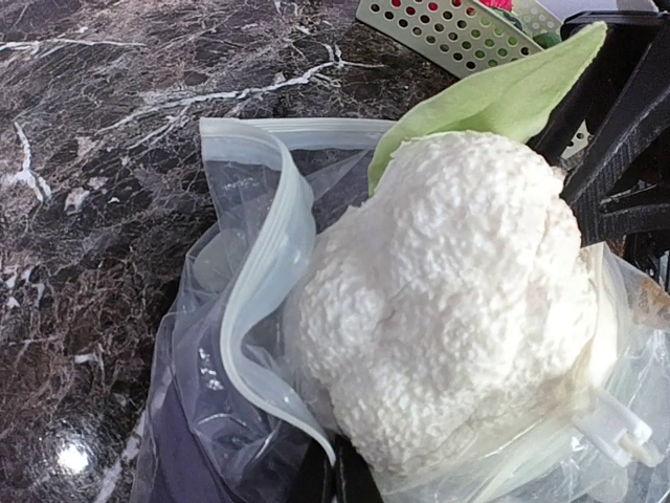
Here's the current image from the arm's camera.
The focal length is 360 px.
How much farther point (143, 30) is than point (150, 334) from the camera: 66 mm.
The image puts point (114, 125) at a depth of 178 mm.
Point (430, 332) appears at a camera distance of 65 mm.
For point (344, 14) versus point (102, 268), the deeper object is point (344, 14).
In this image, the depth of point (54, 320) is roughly 133 mm.
